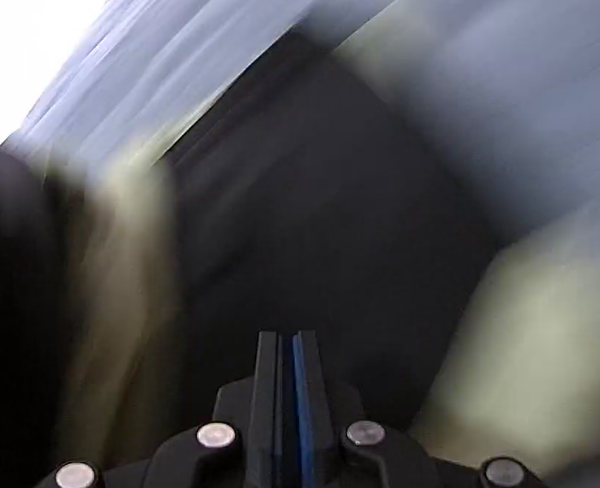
- i need the depth for the point at 503,445
Report lengths in millimeters.
- 115 mm
- How far apart are the point at 358,245 and the point at 503,445 in real space, point to point (millimeters)?
- 94 mm
- Judging from the image, how far is the point at 524,356 from the point at 579,241 (millimeters)?
- 40 mm
- i need the depth for the point at 524,356
Report lengths in millimeters.
- 121 mm
